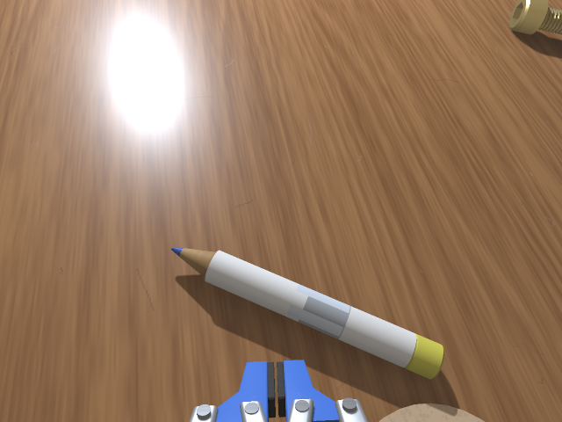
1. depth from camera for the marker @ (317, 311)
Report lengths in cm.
Around 20.3 centimetres
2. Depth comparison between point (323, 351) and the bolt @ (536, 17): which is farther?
The bolt @ (536, 17)
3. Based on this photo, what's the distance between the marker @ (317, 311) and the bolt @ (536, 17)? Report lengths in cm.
Around 35.7 centimetres
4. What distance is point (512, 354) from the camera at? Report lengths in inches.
Around 8.7 inches
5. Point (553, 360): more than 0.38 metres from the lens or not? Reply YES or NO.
NO
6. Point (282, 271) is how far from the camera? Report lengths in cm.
Around 23.1 centimetres
